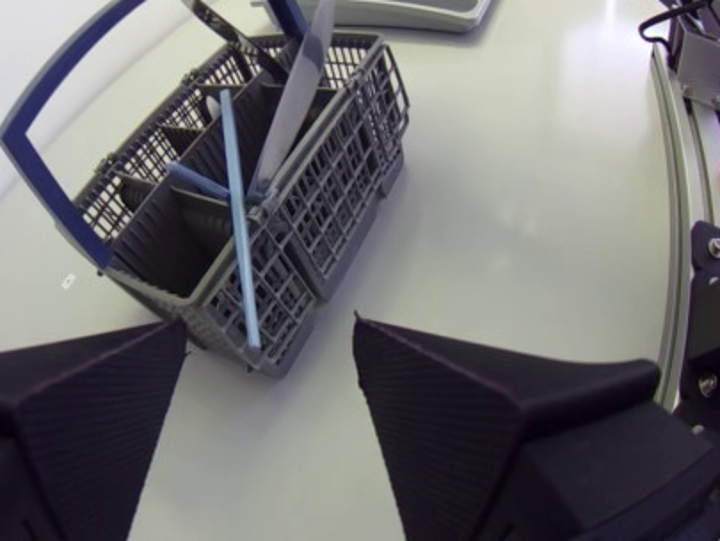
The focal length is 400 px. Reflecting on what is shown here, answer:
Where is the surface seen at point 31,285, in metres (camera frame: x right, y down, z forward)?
(-0.379, 0.030, 0.358)

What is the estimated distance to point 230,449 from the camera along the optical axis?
237 millimetres

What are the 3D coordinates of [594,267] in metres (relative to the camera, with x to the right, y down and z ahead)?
(0.169, 0.003, 0.254)

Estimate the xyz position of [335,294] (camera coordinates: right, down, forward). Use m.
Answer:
(-0.017, 0.017, 0.285)

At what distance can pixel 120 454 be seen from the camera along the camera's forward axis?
6.3 cm

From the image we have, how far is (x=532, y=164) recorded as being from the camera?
31.0 cm

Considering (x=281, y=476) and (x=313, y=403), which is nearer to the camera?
(x=281, y=476)

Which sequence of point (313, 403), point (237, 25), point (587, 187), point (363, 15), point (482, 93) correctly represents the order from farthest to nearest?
1. point (237, 25)
2. point (363, 15)
3. point (482, 93)
4. point (587, 187)
5. point (313, 403)

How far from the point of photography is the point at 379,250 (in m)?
0.298

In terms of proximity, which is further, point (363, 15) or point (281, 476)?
point (363, 15)

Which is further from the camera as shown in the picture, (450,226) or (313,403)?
(450,226)

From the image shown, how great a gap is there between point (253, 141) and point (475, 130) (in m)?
0.202

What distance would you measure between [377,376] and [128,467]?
0.060 meters

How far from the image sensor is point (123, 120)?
0.508 m

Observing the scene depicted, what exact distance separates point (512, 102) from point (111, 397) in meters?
0.398

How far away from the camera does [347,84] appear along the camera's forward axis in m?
0.220

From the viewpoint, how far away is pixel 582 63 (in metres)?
0.366

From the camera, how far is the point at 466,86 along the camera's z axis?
0.379 meters

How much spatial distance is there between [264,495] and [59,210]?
7.85 inches

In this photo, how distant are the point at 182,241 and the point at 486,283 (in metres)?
0.200

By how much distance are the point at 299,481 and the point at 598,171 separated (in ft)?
1.047

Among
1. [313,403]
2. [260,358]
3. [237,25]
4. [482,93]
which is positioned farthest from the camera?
[237,25]

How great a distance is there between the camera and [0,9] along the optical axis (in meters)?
0.364
